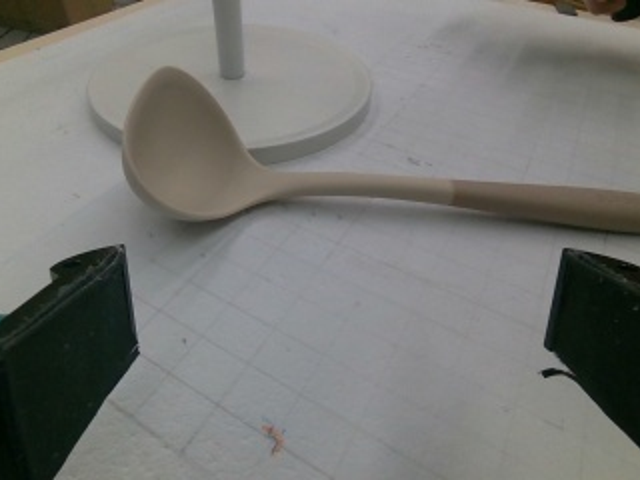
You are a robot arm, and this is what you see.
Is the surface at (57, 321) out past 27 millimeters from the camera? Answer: Yes.
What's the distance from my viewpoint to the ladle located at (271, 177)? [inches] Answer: About 9.6 inches.
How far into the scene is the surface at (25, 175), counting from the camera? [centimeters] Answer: About 24.3 centimeters.
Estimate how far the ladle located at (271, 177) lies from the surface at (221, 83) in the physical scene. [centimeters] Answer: About 12.1 centimeters.
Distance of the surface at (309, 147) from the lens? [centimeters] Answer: About 27.4 centimeters.
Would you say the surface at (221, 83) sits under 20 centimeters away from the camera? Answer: No.
